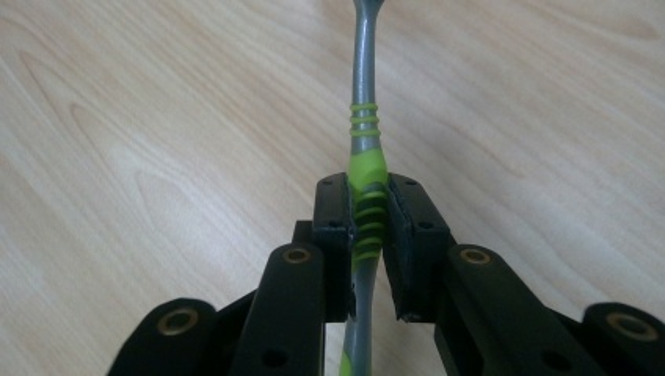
Work out how far the green-and-grey toothbrush at column 364, row 166 is from the camera's viewpoint.
97 mm

Depth to pixel column 196, row 279, please.
169 mm

Nearer to camera: pixel column 430, row 290, or pixel column 298, row 60?
Pixel column 430, row 290

What's the depth of pixel column 30, row 328 in this frame?
174 mm

Camera distance of pixel column 206, row 198?
175 mm

In this picture, how far from the camera is pixel column 221, row 105?
182 mm

distance pixel column 221, row 105 and the green-and-grey toothbrush at column 364, row 166
115 mm

At what distance from the camera does pixel column 281, row 25 appear?
185 mm

